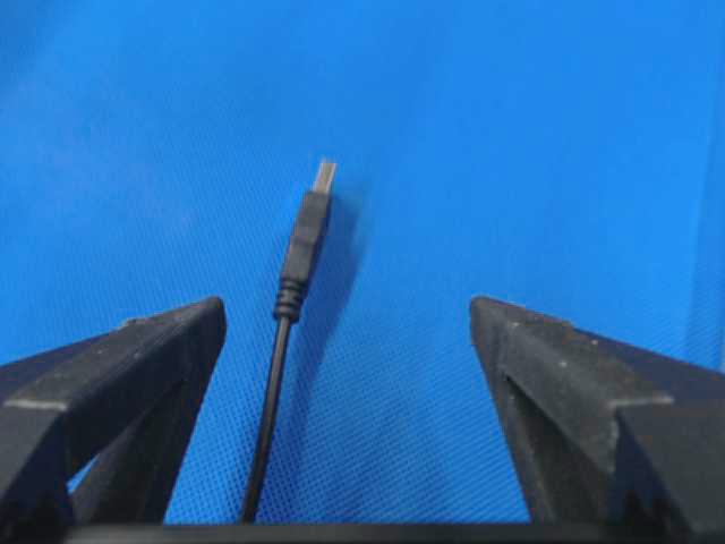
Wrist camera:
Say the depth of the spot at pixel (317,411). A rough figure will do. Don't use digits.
One hundred eighty-three millimetres.

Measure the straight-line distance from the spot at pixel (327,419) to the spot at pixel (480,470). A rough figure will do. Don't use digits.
Thirty-nine millimetres.

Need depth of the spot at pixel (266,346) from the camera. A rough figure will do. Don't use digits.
One hundred ninety millimetres.

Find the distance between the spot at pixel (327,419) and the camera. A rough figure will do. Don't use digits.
One hundred eighty-two millimetres.

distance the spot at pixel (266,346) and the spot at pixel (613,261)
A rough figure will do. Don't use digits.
One hundred millimetres.

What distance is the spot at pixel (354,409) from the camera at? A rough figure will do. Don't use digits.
One hundred eighty-three millimetres.

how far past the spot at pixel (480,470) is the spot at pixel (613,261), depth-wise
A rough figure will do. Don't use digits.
Thirty millimetres.

